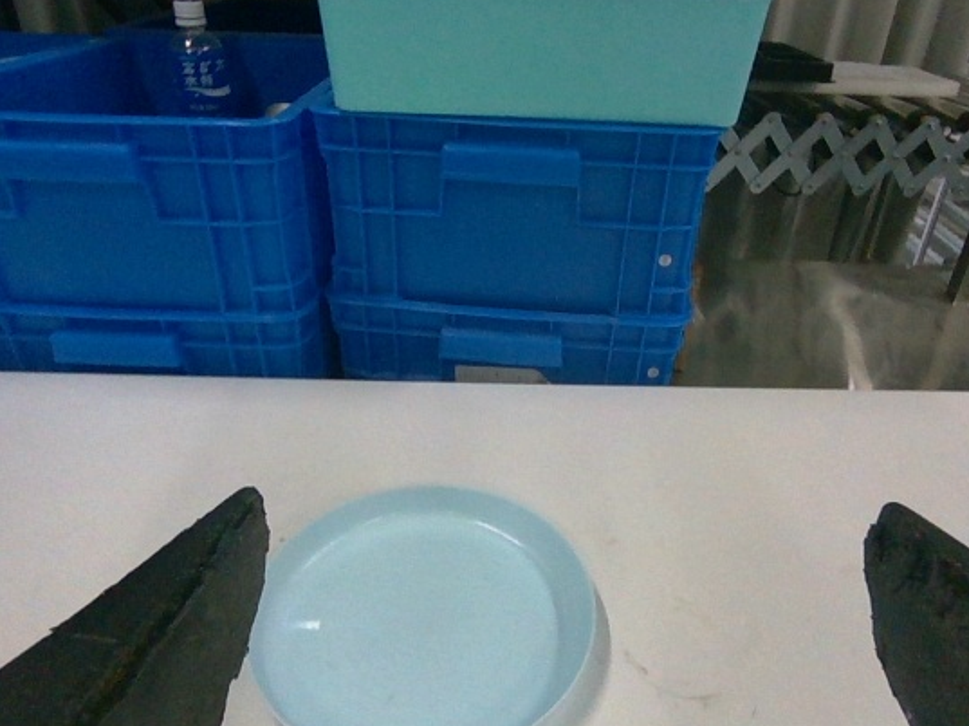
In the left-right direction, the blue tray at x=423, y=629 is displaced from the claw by 5.4 centimetres left.
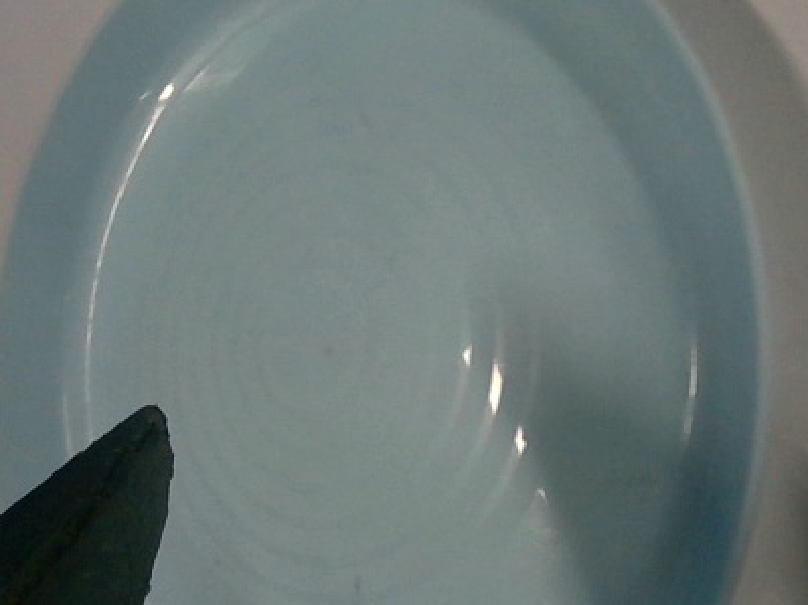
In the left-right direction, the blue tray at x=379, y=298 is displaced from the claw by 2.1 centimetres left.
